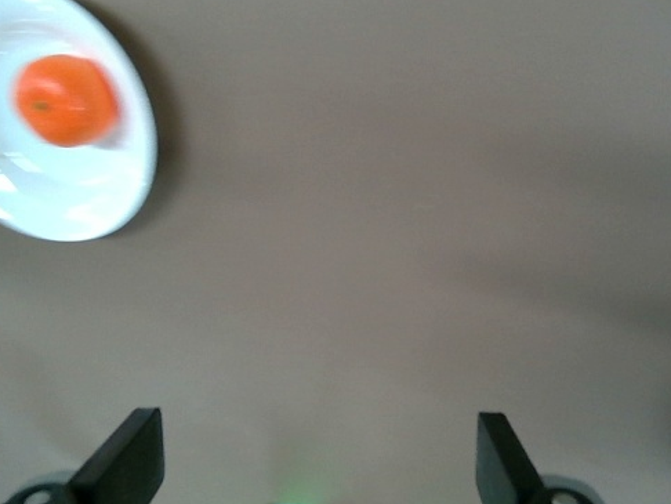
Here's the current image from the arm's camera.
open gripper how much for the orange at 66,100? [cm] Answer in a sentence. The real width of the orange at 66,100 is roughly 7.0 cm.
